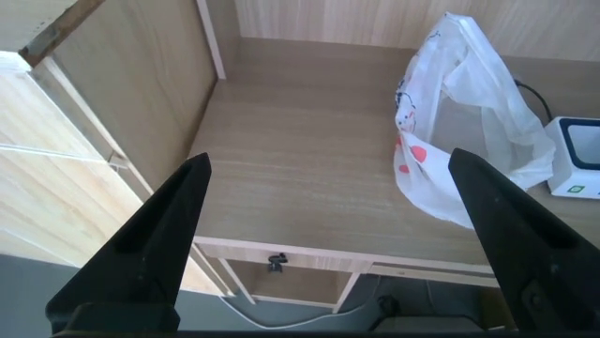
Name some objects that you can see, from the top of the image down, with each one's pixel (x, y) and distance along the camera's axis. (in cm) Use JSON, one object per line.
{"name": "white plastic bag", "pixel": [457, 91], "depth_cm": 55.5}
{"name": "wooden cabinet", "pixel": [101, 101], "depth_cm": 32.5}
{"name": "white electronic device", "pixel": [577, 159], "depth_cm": 43.9}

